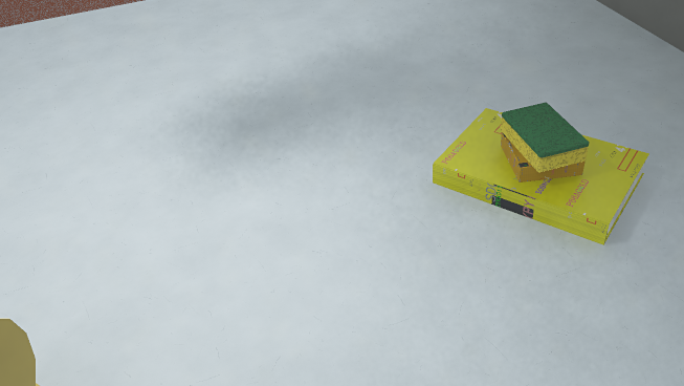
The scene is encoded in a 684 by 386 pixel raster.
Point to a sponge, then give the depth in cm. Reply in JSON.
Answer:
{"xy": [544, 136], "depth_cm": 67.8}

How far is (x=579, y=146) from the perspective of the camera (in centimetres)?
66.3

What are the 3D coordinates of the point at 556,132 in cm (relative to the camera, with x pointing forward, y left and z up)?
(68.2, -23.4, 6.6)

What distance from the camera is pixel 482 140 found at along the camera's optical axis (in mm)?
763

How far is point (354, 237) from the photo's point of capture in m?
0.69

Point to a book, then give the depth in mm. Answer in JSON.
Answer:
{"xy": [544, 198], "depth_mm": 672}

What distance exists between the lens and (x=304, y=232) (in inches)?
27.79

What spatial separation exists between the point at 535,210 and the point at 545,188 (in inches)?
1.05

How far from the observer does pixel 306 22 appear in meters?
1.14

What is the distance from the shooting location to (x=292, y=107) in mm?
914

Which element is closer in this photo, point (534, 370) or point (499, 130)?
point (534, 370)

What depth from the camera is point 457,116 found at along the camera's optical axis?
85.9 centimetres

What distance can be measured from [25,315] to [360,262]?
13.78 inches

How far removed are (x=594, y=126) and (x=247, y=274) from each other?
0.49 m

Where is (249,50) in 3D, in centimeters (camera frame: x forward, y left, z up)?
(106.8, 15.9, 24.4)

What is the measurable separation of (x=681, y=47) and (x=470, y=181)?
47.9cm

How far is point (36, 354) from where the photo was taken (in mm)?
604

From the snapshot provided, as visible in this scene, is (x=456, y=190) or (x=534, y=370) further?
(x=456, y=190)
